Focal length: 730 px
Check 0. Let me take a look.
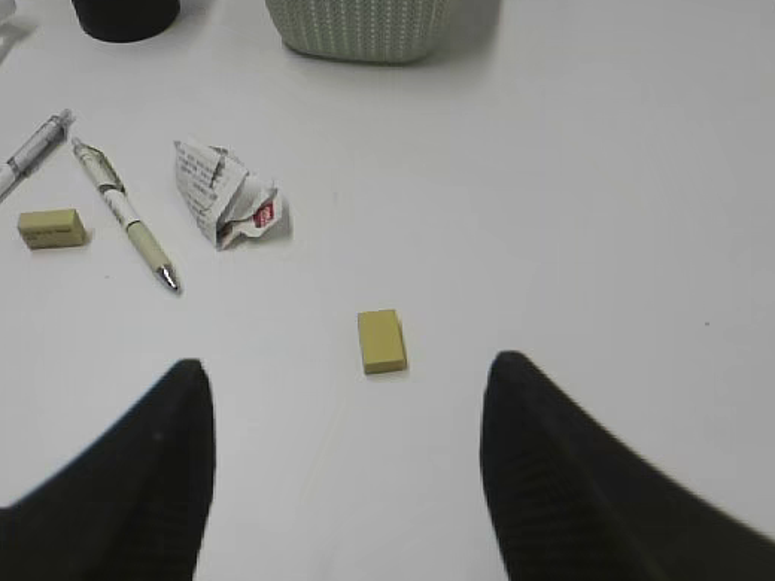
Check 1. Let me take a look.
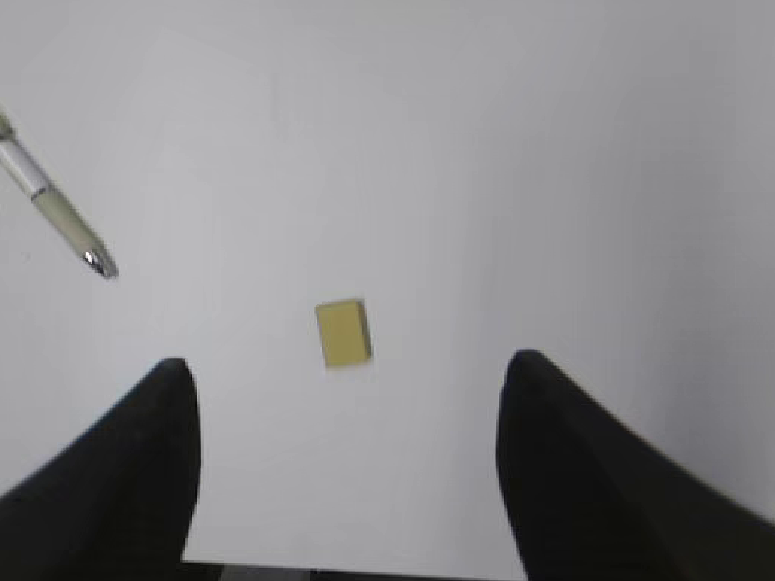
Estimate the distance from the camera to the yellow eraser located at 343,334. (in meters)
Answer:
The camera is 0.360 m from the yellow eraser located at 343,334.
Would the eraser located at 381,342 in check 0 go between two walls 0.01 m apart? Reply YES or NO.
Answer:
NO
